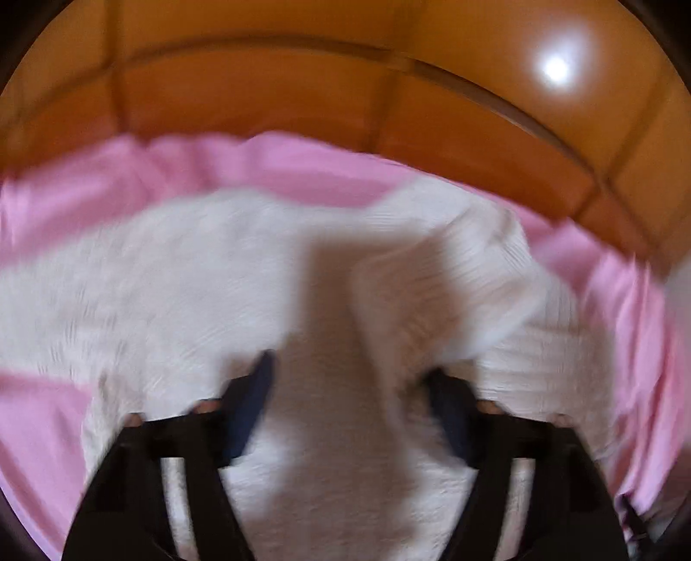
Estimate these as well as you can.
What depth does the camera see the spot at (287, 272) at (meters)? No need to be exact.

That's 0.16 m.

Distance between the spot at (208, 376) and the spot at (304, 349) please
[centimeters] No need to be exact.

Approximately 6 cm.

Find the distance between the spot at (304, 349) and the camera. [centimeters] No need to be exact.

That's 14 cm.

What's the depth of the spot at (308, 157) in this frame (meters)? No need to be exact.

The depth is 0.26 m.

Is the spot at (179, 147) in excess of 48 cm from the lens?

no

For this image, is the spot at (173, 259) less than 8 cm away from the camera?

no

